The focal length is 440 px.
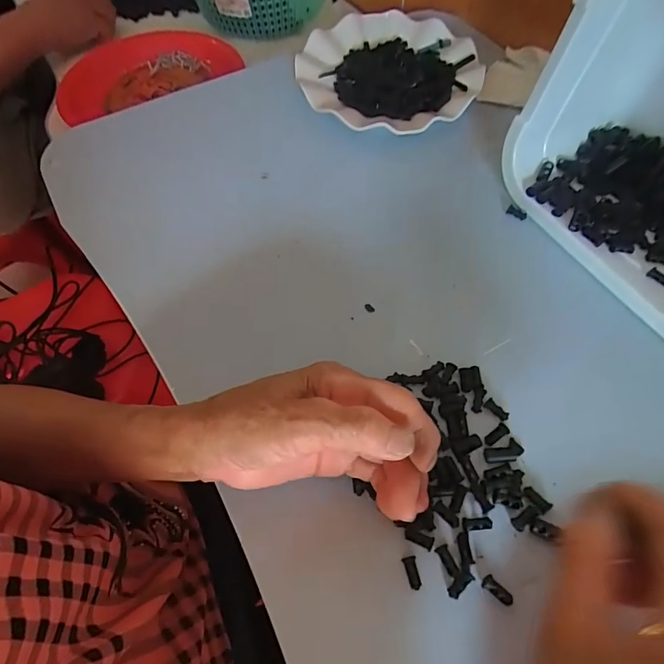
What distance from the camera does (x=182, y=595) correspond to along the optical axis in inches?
13.22

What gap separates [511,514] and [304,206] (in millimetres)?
360

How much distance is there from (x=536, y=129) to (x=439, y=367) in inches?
8.08

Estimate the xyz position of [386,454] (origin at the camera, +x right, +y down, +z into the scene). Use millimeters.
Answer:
(26, 60, 217)

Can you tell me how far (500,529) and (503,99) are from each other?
41.2 centimetres

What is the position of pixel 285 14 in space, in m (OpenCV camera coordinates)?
(-0.068, -0.462, 0.644)

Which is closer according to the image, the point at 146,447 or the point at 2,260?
the point at 146,447

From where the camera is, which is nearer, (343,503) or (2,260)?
(343,503)

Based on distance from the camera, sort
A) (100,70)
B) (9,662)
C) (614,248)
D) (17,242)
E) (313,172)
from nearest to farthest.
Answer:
(9,662) < (614,248) < (313,172) < (100,70) < (17,242)

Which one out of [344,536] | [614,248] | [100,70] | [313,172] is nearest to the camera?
[344,536]

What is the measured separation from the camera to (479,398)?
29.6cm

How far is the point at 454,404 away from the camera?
29.5 cm

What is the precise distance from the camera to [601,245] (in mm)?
336

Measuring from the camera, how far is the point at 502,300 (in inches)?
15.71

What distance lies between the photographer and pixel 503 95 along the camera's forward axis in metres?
0.46

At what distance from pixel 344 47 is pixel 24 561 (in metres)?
0.51

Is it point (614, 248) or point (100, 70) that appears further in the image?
point (100, 70)

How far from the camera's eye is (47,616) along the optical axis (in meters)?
0.20

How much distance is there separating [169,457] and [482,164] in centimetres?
34.3

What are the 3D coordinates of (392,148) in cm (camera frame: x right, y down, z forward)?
(5.6, -16.9, 40.9)

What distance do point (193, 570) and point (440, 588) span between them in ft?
0.69

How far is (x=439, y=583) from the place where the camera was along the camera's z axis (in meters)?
0.24

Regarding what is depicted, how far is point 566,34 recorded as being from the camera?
0.951ft
